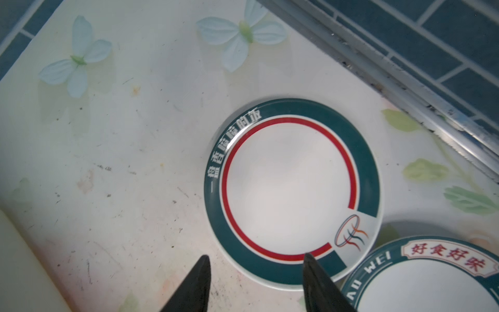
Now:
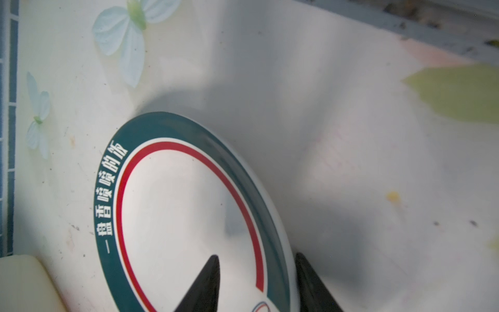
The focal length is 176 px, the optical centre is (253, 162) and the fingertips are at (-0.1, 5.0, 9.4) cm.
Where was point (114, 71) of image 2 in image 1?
[213, 56]
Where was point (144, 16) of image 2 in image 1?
[252, 36]
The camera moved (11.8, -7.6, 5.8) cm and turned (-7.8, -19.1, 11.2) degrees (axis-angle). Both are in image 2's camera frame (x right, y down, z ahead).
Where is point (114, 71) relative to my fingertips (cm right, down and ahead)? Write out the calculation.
In image 1: (213, 56)
Lens distortion: small
Without the rotation = (213, 56) rotated by (7.8, 19.1, -11.2) degrees = (248, 30)
Parallax in x = 248 − 114 = 134 px
Pixels from centre = 248 − 253 = -5 px
Depth = (focal length × move right − pixels from centre × move ahead) ÷ parallax = (176 × 11.8 − (-5) × 5.8) ÷ 134 = (2076.8 − (-29)) ÷ 134 = 2105.8 ÷ 134 = 15.7 cm
Right of the camera ≈ -12.4 cm
Down from the camera ≈ -7.7 cm
From the fingertips = (right, down, depth) − fingertips = (-12.4, -7.7, 15.7) − (-0.1, 5.0, 9.4) = (-12.3, -12.7, 6.3) cm
If I closed now, would that point be between the fingertips? no
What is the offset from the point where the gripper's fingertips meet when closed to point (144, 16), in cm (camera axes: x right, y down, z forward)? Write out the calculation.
In image 1: (252, 36)
Lens distortion: small
Without the rotation = (252, 36) rotated by (7.8, 19.1, -11.2) degrees = (284, -13)
Parallax in x = 284 − 144 = 140 px
Pixels from centre = 284 − 253 = 31 px
Depth = (focal length × move right − pixels from centre × move ahead) ÷ parallax = (176 × 11.8 − 31 × 5.8) ÷ 140 = (2076.8 − 179.8) ÷ 140 = 1897 ÷ 140 = 13.6 cm
Right of the camera ≈ -8.4 cm
Down from the camera ≈ -10.6 cm
From the fingertips = (right, down, depth) − fingertips = (-8.4, -10.6, 13.6) − (-0.1, 5.0, 9.4) = (-8.3, -15.6, 4.2) cm
If I closed now, would that point be between the fingertips? no
